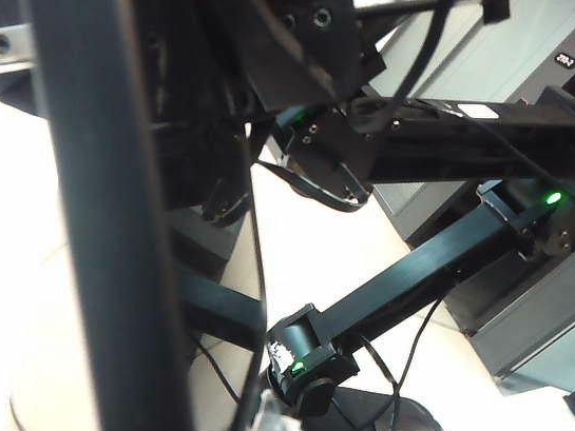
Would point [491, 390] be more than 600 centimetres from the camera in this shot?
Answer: nope
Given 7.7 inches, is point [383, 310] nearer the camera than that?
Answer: nope
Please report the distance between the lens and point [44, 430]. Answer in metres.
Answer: 0.374 metres
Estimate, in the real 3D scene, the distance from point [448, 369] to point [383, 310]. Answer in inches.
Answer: 114.4 inches
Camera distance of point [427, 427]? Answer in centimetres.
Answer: 69.0 centimetres
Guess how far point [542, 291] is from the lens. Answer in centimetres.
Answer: 368.8 centimetres
